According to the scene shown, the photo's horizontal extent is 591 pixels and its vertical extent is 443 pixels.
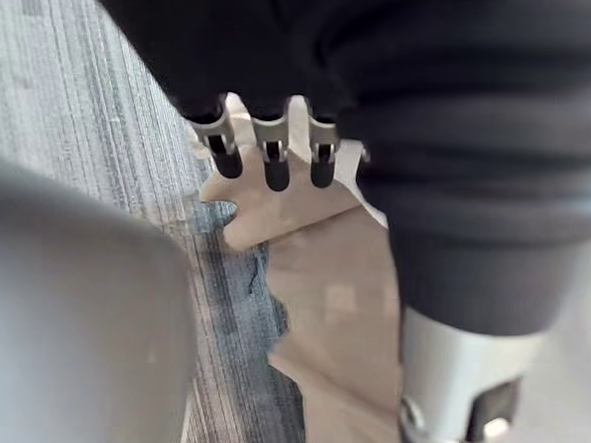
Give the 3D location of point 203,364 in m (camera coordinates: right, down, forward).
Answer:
(-0.150, 0.235, 0.499)

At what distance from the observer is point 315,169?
0.18 metres

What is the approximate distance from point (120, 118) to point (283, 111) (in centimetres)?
46.4

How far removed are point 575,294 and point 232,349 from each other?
0.50 meters

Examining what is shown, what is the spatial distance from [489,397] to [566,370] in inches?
4.17

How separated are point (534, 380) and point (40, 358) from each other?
0.23 metres

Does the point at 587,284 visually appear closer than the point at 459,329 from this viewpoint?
No

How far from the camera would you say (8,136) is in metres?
0.44

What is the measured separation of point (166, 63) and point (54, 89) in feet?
1.72

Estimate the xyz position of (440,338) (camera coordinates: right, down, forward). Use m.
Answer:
(0.029, 0.024, 0.060)

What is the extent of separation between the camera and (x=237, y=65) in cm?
7.8

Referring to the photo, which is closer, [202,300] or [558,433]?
[558,433]

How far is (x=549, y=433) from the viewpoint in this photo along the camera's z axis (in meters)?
0.13

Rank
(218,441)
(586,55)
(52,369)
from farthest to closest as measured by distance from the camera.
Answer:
(218,441), (52,369), (586,55)

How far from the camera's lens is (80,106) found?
0.48 metres

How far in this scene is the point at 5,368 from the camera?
0.409 ft

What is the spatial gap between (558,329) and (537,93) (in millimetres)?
131

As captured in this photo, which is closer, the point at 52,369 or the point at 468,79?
the point at 468,79

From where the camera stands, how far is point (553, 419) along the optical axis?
0.432 feet

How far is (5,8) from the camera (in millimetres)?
452

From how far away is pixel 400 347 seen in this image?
2.89 inches

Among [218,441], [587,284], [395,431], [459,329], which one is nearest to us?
[459,329]

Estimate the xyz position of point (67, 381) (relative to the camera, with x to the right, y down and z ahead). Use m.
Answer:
(-0.114, 0.080, 0.154)
